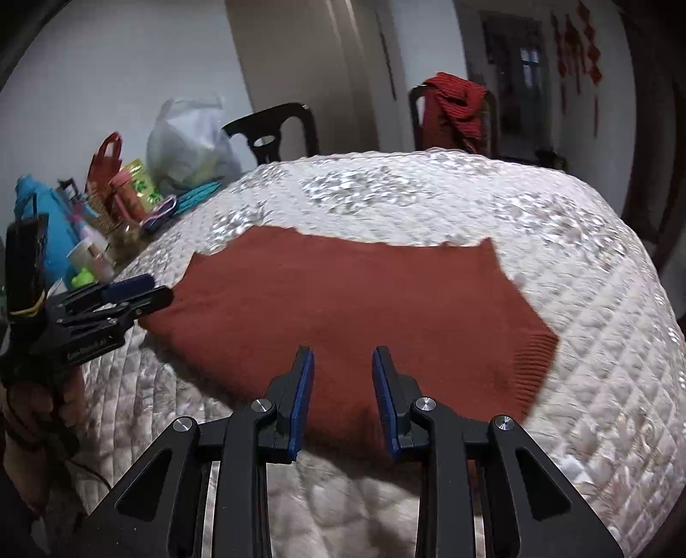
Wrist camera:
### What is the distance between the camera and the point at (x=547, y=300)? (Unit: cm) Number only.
18.3

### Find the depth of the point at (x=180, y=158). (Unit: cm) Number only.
69.3

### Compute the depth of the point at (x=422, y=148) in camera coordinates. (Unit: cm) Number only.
102.9

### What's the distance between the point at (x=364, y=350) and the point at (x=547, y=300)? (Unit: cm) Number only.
17.3

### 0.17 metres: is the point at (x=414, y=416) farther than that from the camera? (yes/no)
no

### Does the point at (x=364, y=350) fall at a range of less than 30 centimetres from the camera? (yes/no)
yes

